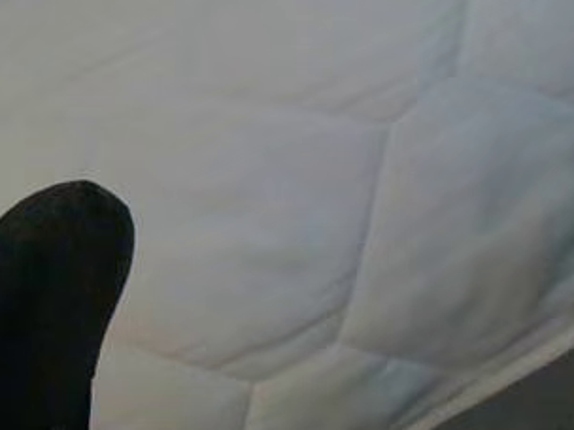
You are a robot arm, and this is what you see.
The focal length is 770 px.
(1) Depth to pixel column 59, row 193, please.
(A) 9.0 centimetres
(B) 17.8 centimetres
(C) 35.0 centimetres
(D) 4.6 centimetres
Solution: (A)
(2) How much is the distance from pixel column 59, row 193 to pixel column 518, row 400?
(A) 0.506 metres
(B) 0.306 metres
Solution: (B)
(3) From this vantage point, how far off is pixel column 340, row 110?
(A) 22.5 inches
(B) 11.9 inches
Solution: (B)
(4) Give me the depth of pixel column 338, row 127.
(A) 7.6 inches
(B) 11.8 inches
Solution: (B)
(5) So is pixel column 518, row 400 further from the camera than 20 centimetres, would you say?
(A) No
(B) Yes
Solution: (B)
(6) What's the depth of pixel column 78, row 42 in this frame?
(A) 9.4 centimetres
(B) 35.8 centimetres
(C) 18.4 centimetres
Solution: (B)
